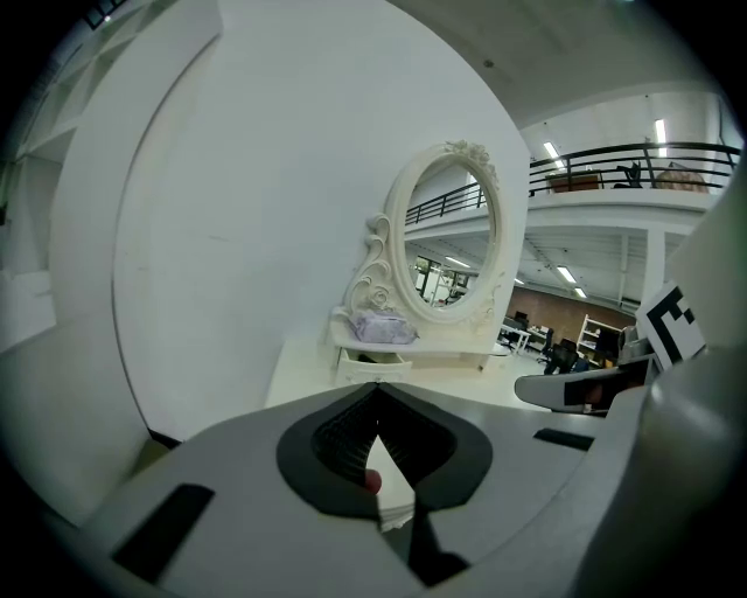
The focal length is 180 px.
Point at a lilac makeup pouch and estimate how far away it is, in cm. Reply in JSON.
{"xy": [383, 329], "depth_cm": 41.8}
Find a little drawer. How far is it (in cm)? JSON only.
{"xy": [374, 364], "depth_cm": 34.9}
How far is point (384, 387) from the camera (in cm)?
9.8
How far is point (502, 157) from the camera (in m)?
0.598
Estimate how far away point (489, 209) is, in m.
0.633
